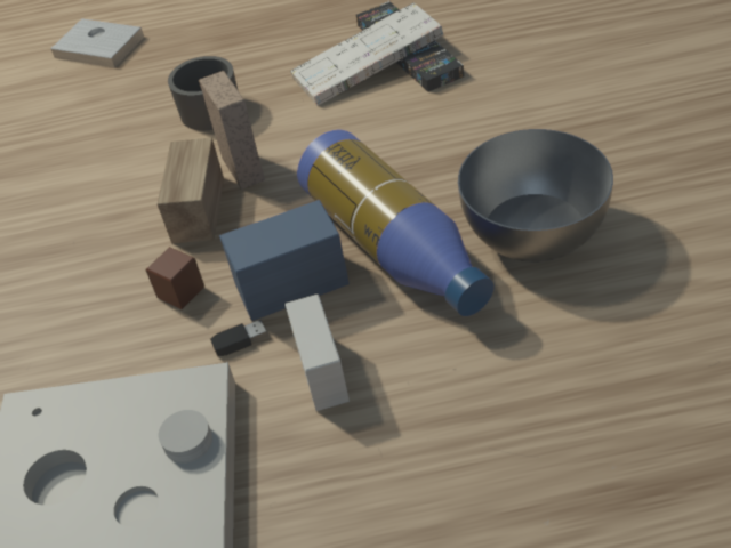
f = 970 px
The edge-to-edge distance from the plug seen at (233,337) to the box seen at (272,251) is 0.6 cm.
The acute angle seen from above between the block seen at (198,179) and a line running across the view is 90 deg.
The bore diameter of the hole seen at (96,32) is 1.7 cm.
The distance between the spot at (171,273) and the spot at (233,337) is 6.5 cm.
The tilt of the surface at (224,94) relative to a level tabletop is 0 deg.
